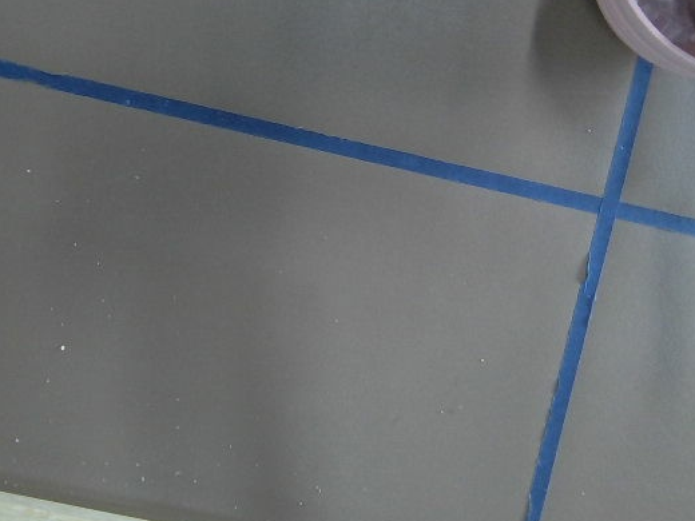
Question: What distance separates the surface at [316, 488] from the camera? Answer in centimetres. Answer in a sentence.
Answer: The depth is 38.1 centimetres.

Question: Is the surface at [337, 382] more remote from the camera than the surface at [622, 11]?
Answer: yes

Question: What is the depth value of the surface at [158, 214]? Answer in centimetres. Tell me briefly.
Answer: Around 36.2 centimetres.

Question: what is distance of the surface at [64, 291] to the camera
Answer in centimetres. Tell me briefly.
Answer: Depth: 36.3 centimetres.

Question: Camera distance of the surface at [251, 349]? Answer in centimetres. Answer in a sentence.
Answer: That's 37.2 centimetres.

